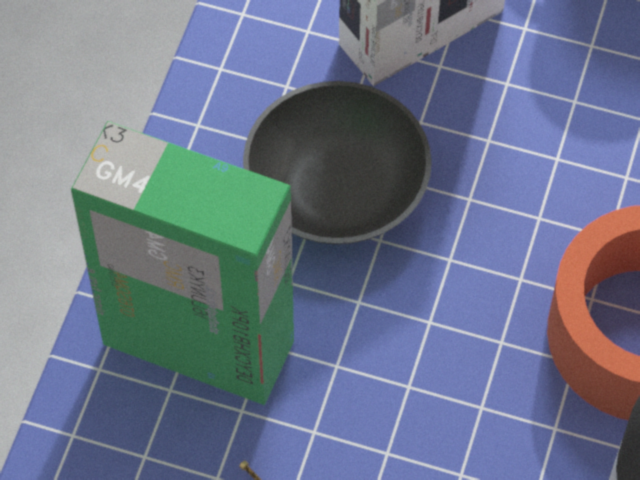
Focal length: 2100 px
how far apart the bowl at pixel column 342, row 159 and the box at pixel column 188, row 260
Roughly is fine. Use a full sentence.
=> Measured in 3D, the distance from the bowl at pixel column 342, row 159 to the box at pixel column 188, row 260 is 8 in.
How far into the scene is the bowl at pixel column 342, row 159, counting from the camera? Roughly is fine. Use a full sentence.
=> The camera is separated from the bowl at pixel column 342, row 159 by 46 in.
What distance is the box at pixel column 188, row 260 from the camera at? Roughly is fine. Use a full sentence.
=> Along the camera's viewing axis, the box at pixel column 188, row 260 is 39 in out.
Estimate the camera's range to the spot at pixel column 66, row 459. Roughly is fine. Use a full sentence.
=> Seen from the camera, the spot at pixel column 66, row 459 lies at a depth of 43 in.
Are the camera and the spot at pixel column 508, row 249 more than 71 in apart? Reply YES or NO.
=> NO
